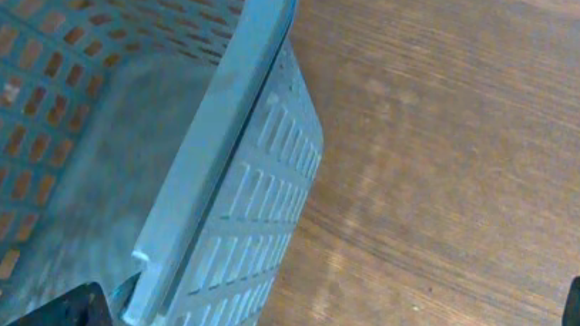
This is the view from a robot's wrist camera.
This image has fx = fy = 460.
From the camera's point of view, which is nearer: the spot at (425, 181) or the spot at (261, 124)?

The spot at (261, 124)

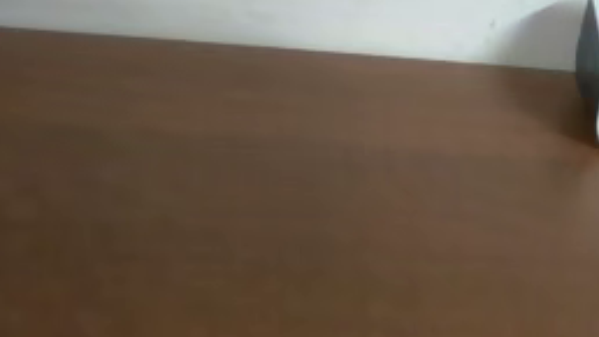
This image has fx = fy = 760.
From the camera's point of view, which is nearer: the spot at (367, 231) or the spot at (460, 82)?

The spot at (367, 231)

